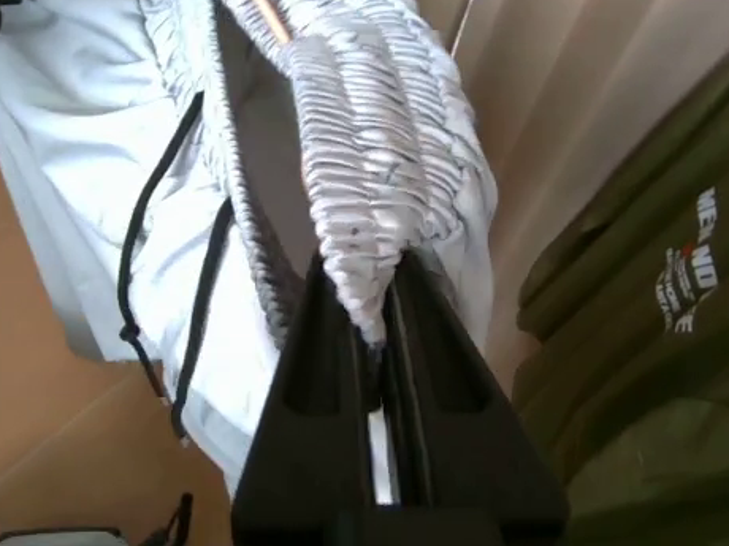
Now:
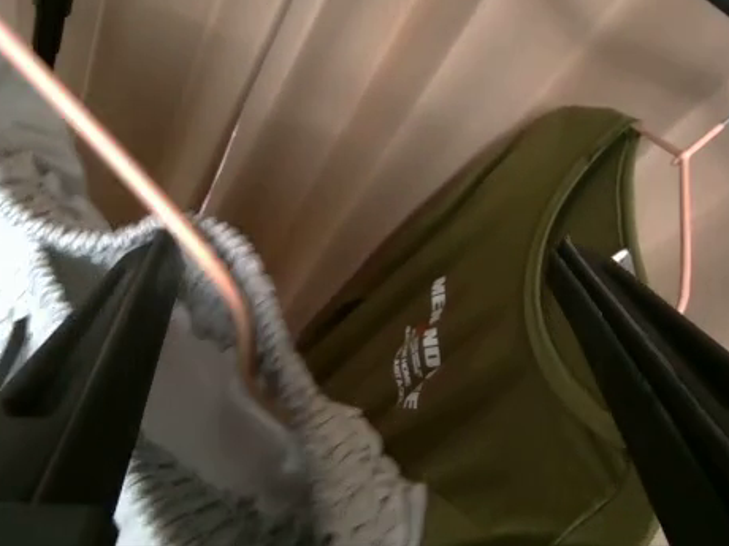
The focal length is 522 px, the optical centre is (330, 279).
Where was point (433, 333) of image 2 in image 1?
[704, 251]
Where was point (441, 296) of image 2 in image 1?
[711, 211]
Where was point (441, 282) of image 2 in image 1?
[709, 194]
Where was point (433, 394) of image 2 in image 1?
[713, 316]
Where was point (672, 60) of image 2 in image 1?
out of view
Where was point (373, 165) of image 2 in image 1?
[604, 83]
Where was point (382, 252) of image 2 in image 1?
[622, 177]
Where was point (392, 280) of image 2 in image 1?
[638, 205]
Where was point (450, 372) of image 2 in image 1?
out of view
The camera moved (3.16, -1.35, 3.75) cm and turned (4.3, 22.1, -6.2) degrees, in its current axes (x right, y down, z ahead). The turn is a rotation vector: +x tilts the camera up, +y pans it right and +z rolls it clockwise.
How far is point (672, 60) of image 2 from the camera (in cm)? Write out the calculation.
Same point in image 1: out of view, so can't triangulate
Depth: about 45.4 cm
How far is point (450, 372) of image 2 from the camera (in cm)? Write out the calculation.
Same point in image 1: out of view, so can't triangulate
Depth: about 43.5 cm
